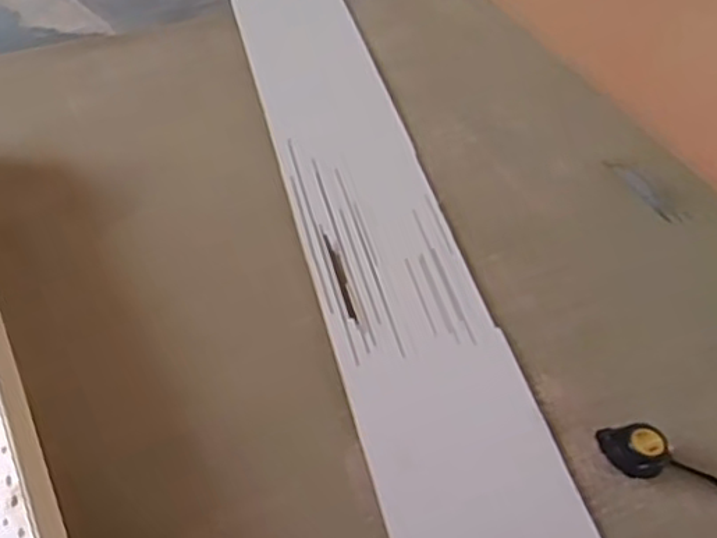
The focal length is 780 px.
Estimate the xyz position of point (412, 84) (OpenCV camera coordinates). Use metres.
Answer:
(0.088, -0.300, 1.314)

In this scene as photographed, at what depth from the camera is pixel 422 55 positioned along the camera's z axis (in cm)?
136.4

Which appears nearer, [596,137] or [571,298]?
[571,298]

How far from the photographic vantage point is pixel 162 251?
0.978 m

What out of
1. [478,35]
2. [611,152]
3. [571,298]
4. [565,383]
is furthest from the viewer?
[478,35]

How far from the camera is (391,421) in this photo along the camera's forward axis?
0.862 metres

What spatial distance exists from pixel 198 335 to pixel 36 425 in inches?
8.68

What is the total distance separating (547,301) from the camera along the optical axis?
101.3cm

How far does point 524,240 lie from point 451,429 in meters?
0.335

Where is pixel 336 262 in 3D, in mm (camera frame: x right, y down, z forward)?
(-30, -7, 1023)

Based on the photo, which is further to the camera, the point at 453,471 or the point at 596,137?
the point at 596,137

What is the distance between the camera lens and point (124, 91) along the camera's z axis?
3.886ft

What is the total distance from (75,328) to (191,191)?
0.267 meters

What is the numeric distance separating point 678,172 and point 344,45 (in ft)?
1.930

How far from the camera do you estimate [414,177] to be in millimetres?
1163

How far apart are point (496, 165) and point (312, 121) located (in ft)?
0.945

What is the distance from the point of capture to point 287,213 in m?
1.074

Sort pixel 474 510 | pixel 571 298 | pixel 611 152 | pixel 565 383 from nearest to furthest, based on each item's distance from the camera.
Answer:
pixel 474 510
pixel 565 383
pixel 571 298
pixel 611 152

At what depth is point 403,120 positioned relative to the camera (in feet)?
4.141

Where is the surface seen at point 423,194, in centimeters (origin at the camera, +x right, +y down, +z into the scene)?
(9.3, -10.5, 113.5)

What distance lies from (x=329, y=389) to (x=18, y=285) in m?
0.373

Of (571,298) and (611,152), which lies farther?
(611,152)

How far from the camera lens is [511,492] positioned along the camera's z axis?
80.8 cm
